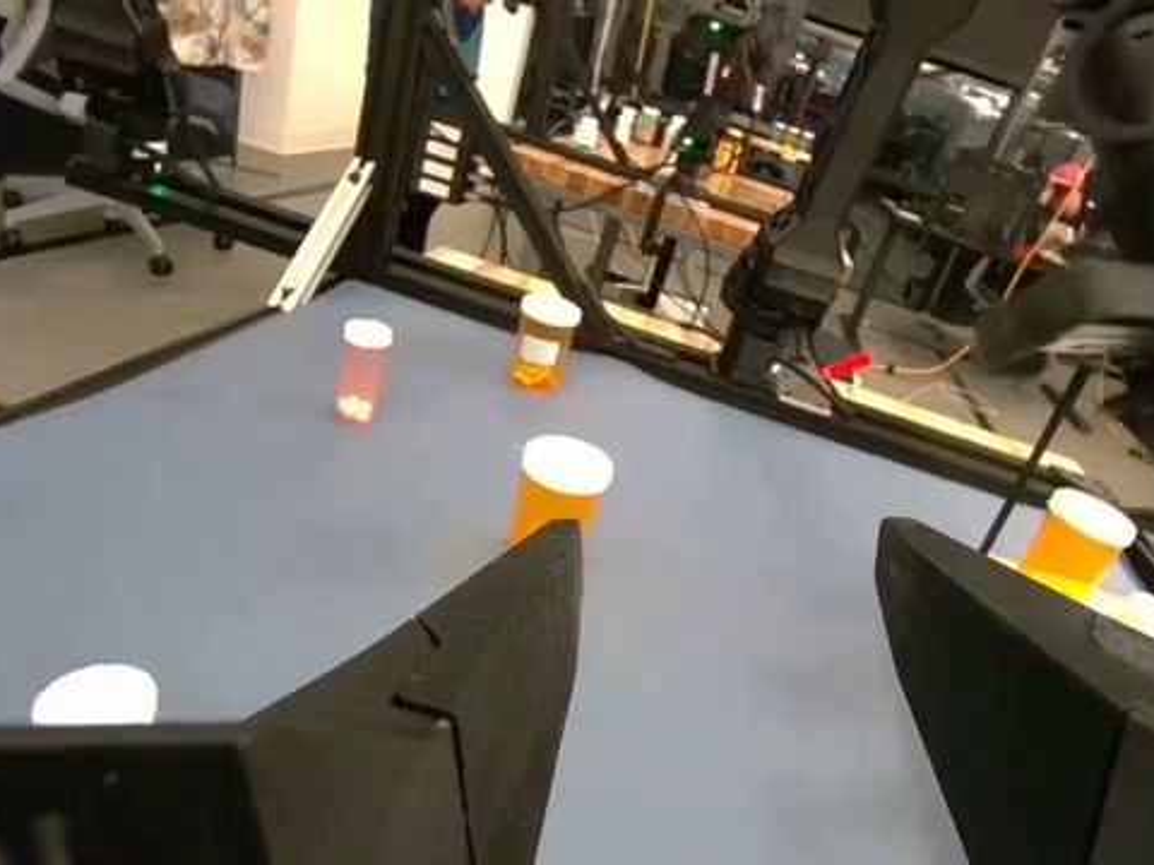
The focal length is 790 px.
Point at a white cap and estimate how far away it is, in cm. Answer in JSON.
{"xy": [566, 464], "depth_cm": 39.1}
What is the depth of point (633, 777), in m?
0.312
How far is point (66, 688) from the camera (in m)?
0.204
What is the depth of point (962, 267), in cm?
379.1
